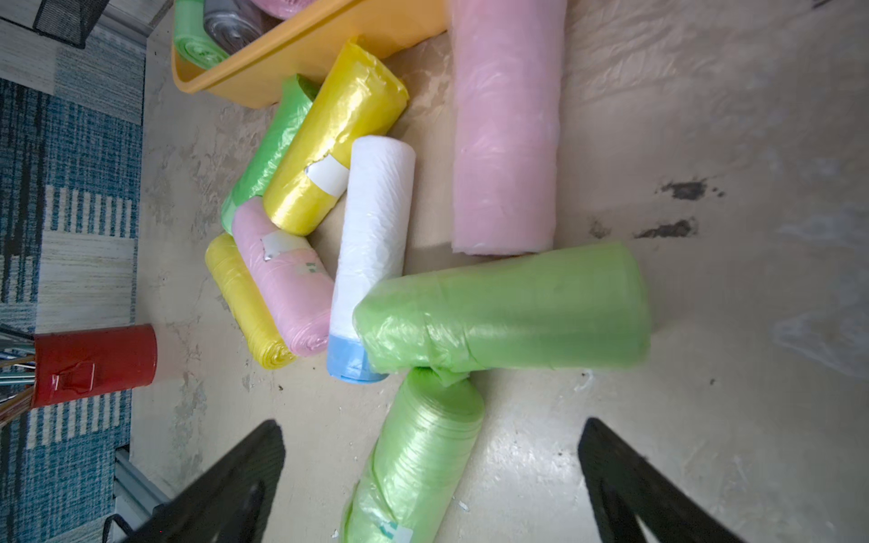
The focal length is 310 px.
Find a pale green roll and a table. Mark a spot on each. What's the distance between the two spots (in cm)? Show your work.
Pale green roll: at (419, 451), depth ~ 15.7 cm
Table: at (659, 424), depth ~ 14.1 cm
Offset across the image ~ 11.3 cm
Depth offset = 15.7 - 14.1 = 1.6 cm
Straight-line distance = sqrt(offset across the image**2 + depth offset**2) = sqrt(11.3**2 + 1.6**2) = 11.4 cm
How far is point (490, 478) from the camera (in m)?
0.182
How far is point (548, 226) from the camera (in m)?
0.147
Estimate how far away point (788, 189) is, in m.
0.124
